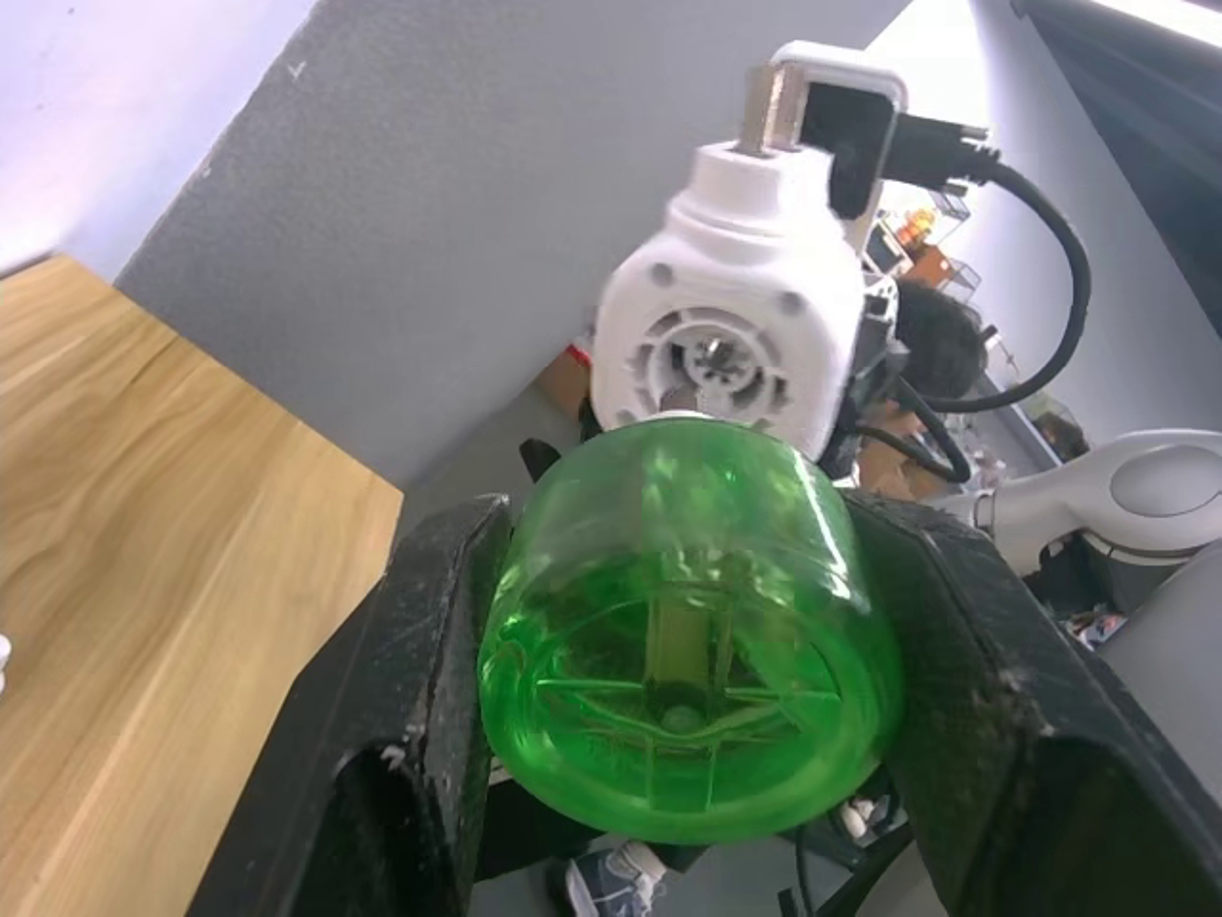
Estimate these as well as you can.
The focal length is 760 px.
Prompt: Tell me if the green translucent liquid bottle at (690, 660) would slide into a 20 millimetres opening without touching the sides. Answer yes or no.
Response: No.

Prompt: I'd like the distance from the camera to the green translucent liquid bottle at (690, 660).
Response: Approximately 3.0 inches.

